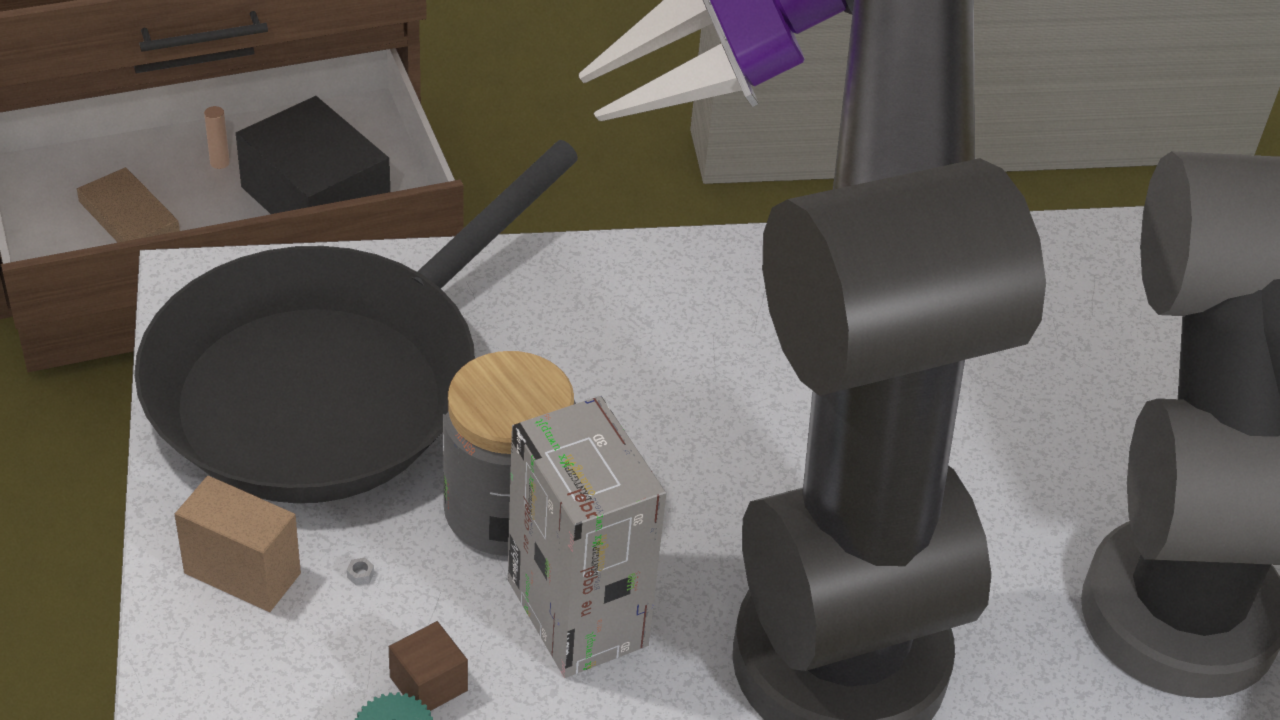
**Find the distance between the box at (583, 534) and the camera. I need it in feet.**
3.9

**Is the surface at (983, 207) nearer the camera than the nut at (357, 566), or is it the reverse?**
surface at (983, 207)

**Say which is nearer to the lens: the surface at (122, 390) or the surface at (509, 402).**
surface at (509, 402)

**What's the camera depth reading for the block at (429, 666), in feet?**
4.1

